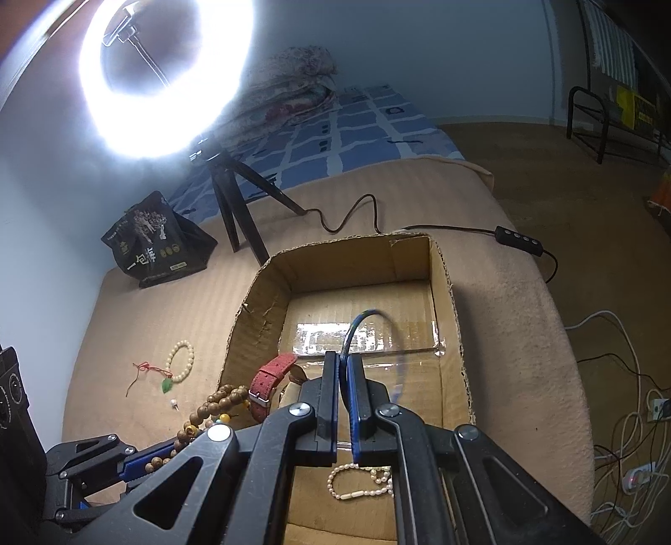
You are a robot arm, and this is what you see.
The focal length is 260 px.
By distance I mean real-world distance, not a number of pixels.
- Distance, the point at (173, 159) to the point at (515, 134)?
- Around 1.816 meters, point to point.
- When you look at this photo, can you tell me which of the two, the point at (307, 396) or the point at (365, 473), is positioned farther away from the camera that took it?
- It would be the point at (365, 473).
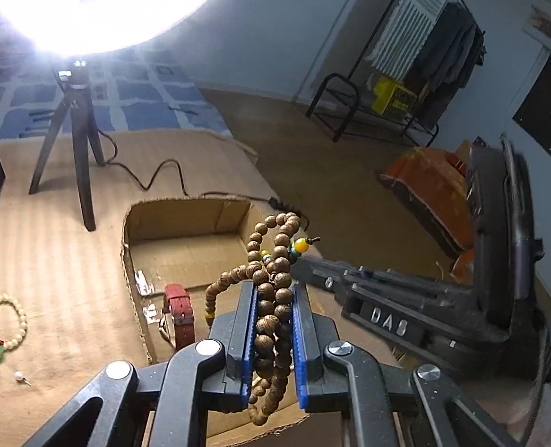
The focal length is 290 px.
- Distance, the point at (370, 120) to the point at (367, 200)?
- Around 1.360 meters, point to point.
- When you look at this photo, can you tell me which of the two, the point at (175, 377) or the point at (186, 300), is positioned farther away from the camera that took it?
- It would be the point at (186, 300).
